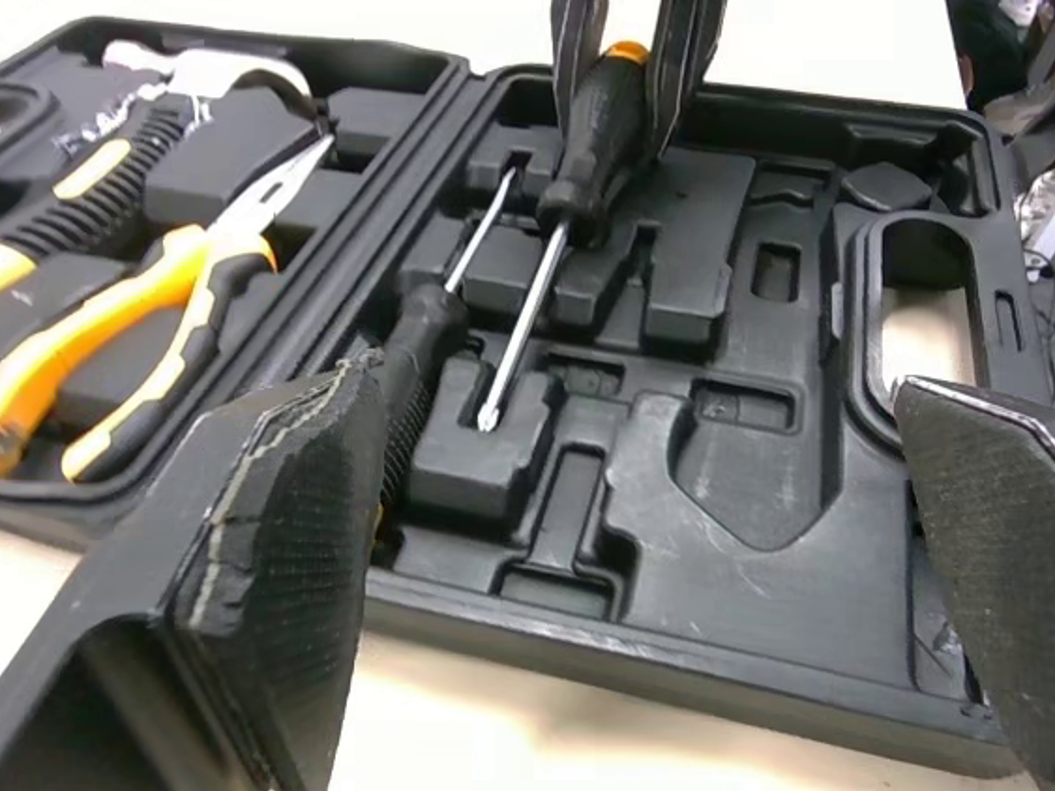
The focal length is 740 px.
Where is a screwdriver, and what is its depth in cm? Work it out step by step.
Location: (433, 319)
Opposite edges: (399, 319), (462, 344)
Apparent size = sqrt((462 - 399)^2 + (344 - 319)^2) = 68 px
Actual size ≈ 1.8 cm
Distance = focal length * actual size / apparent size = 740 * 1.8 / 68 = 19.6 cm
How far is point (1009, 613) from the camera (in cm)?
7.6
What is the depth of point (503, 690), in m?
0.17
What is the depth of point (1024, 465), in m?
0.07
